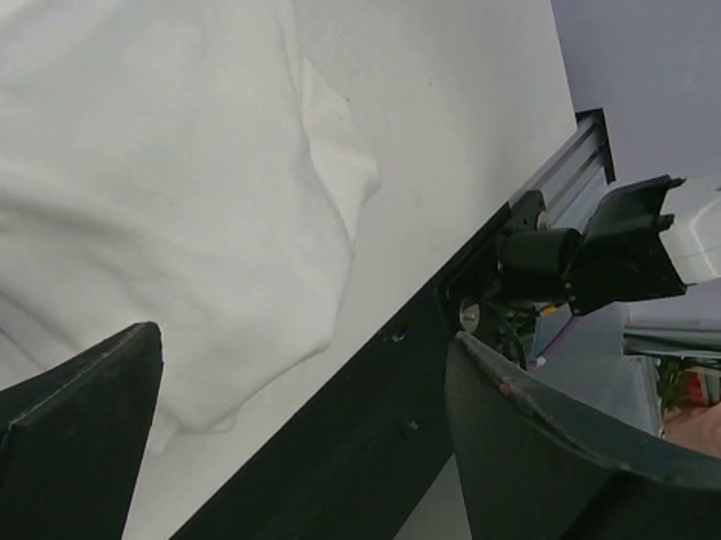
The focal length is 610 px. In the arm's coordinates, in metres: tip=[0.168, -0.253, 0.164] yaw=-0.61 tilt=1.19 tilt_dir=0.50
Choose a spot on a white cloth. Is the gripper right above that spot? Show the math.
White cloth: pixel (106, 145)
Going straight down, the gripper lands at: (67, 333)
Error right in the image ≈ 0.004 m
Error up in the image ≈ 0.073 m
Image right, in the arm's axes = (cos(yaw), sin(yaw)) = (cos(-0.61), sin(-0.61)) = (0.820, -0.573)
Image up, in the arm's axes = (-sin(yaw), cos(yaw)) = (0.573, 0.820)
Move = error right × image right + error up × image up = 0.004 × (0.820, -0.573) + 0.073 × (0.573, 0.820) = (0.045, 0.058) m
New position = tip + move = (0.168, -0.253) + (0.045, 0.058) = (0.213, -0.195) m
Length of the move = √(0.045² + 0.058²) = 0.073 m
Lined up (within 0.02 m)? 0.073 ≥ 0.02, so no
